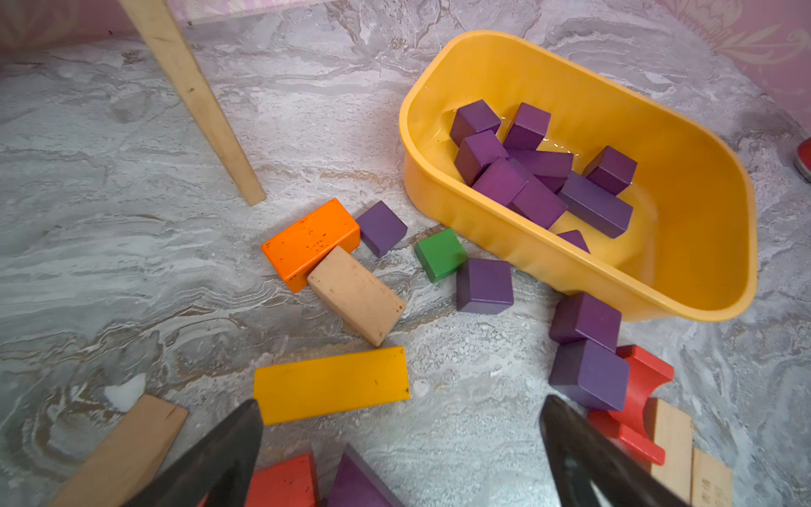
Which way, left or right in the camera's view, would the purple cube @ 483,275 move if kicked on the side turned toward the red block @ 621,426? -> left
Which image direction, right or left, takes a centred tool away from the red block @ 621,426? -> left
